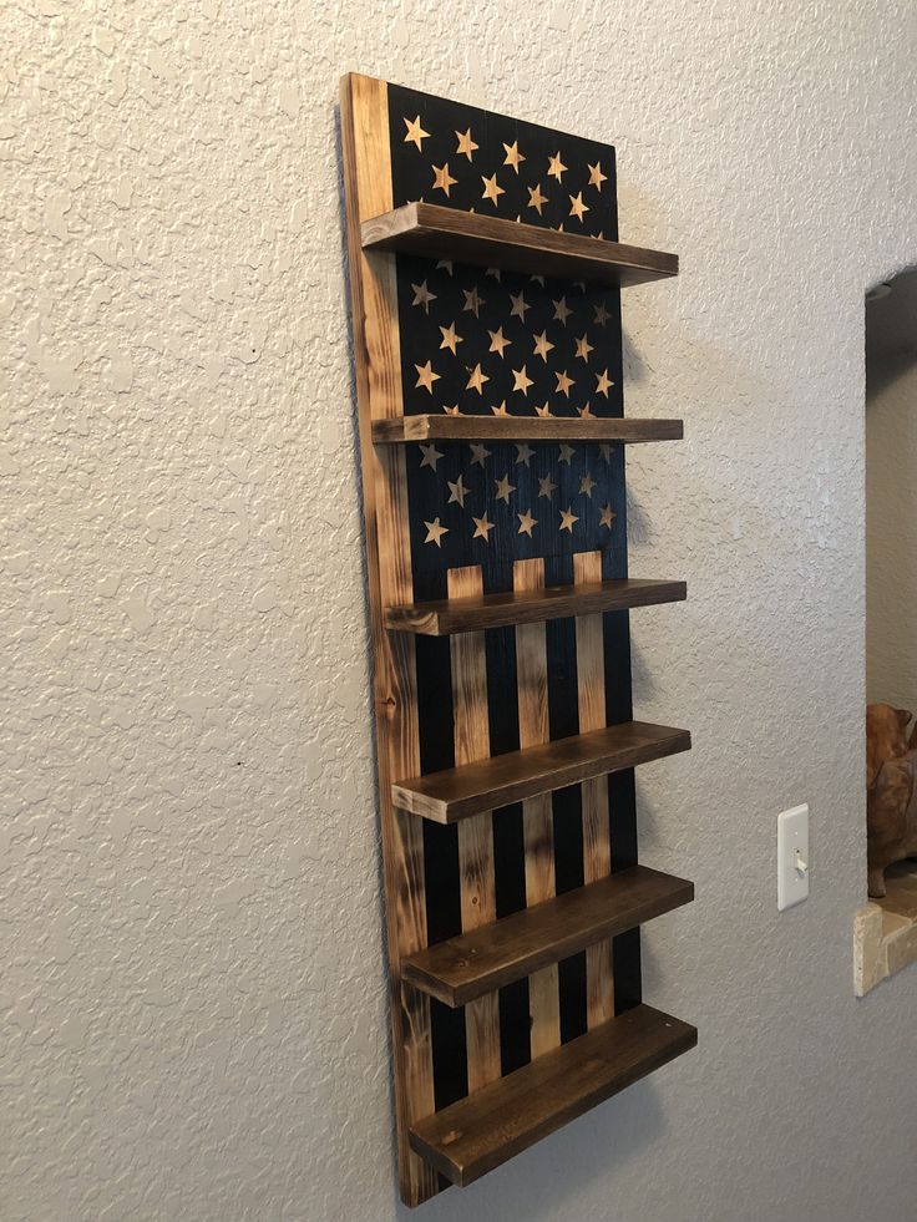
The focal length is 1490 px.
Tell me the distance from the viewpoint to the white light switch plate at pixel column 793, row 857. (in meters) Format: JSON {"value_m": 1.586}
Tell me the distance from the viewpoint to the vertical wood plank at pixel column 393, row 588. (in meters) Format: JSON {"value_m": 1.171}
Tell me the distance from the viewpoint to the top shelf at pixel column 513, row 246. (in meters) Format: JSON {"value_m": 1.138}
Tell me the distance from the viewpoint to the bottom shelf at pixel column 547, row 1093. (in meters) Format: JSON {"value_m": 1.242}
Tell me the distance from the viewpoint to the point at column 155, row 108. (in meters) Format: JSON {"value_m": 1.058}
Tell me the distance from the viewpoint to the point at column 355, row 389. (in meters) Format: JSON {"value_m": 1.163}
